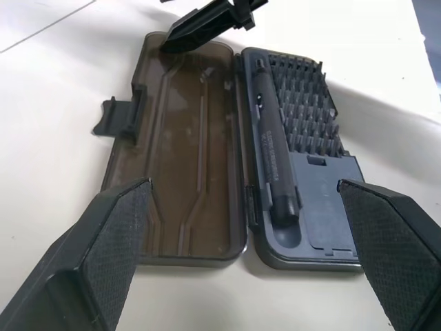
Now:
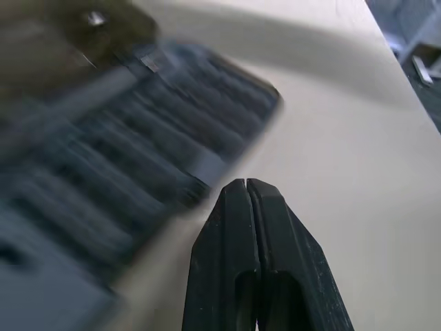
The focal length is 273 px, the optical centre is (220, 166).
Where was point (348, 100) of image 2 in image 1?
[391, 152]
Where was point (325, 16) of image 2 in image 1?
[390, 81]
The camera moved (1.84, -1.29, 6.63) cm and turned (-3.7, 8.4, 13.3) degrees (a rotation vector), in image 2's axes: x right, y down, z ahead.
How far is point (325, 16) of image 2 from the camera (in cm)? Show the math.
In image 1: (390, 81)
Lens distortion: small
Without the rotation = (390, 81) rotated by (3.7, -8.4, -13.3) degrees = (318, 37)
Shift in y = 37 − 16 = 21 px
Pixels from centre = 37 − 166 = -129 px
Depth = (focal length × move down − pixels from centre × move ahead) / shift = (273 × (-1.29) − (-129) × 6.63) / 21 = (-352.17 − (-855.27)) / 21 = 503.1 / 21 = 24.0 cm
